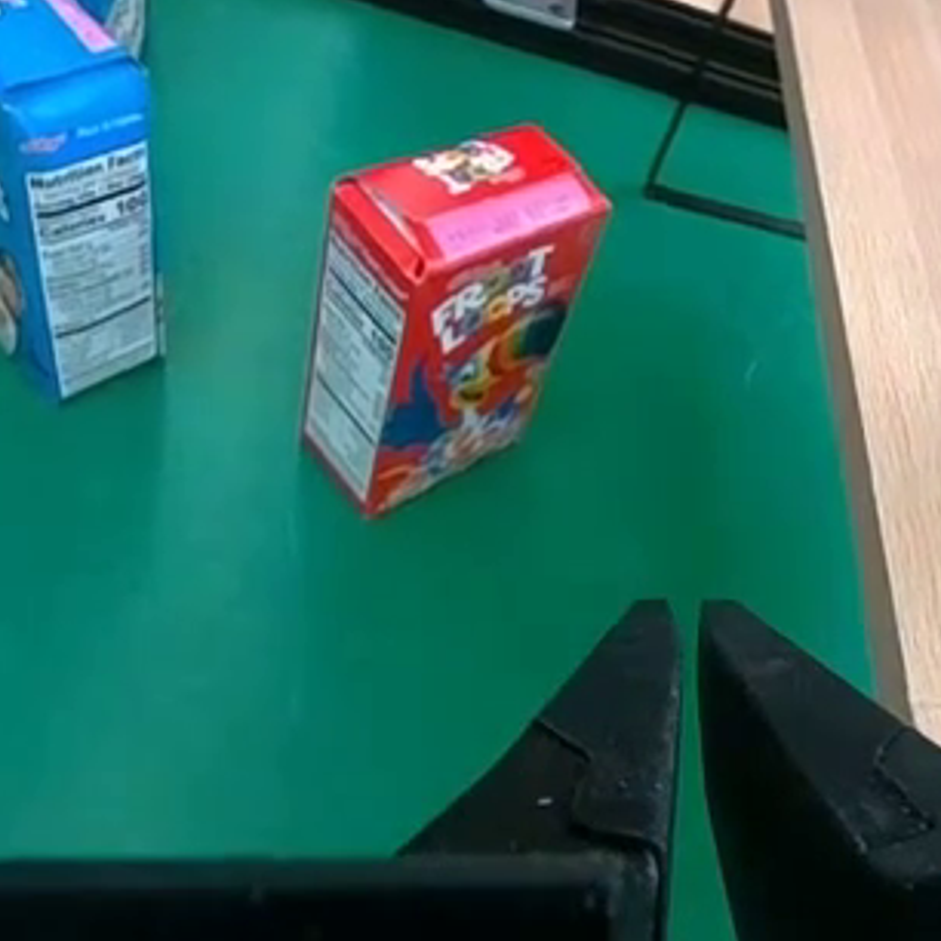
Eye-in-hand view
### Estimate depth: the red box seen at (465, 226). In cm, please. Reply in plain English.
The distance from the camera to the red box seen at (465, 226) is 27.0 centimetres.

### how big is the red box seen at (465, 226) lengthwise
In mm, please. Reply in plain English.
The estimate for the length of the red box seen at (465, 226) is 130 millimetres.

